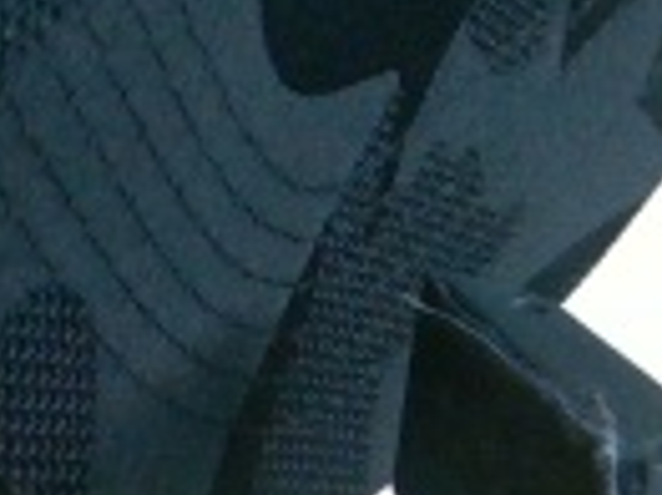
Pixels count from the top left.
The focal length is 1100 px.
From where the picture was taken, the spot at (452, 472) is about 95 mm away.
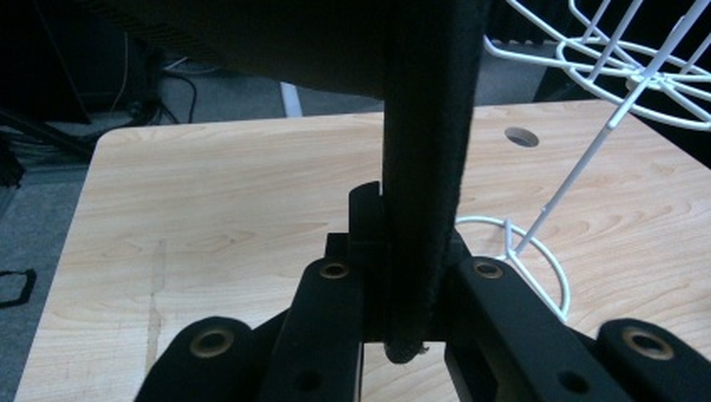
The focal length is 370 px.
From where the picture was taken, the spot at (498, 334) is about 58 mm away.
